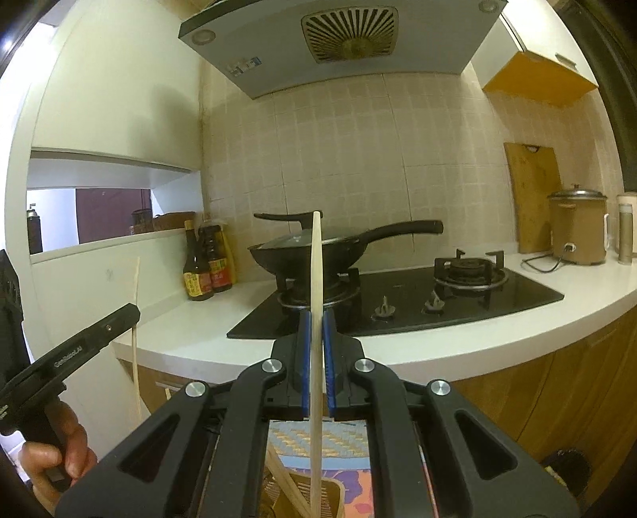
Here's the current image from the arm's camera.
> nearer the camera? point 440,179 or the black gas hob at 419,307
black gas hob at 419,307
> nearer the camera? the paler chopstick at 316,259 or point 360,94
paler chopstick at 316,259
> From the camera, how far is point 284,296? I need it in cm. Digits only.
65.1
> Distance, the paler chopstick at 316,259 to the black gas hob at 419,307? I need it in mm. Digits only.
386
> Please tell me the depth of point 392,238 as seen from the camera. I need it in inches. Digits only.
33.9
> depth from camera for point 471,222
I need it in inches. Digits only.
31.1
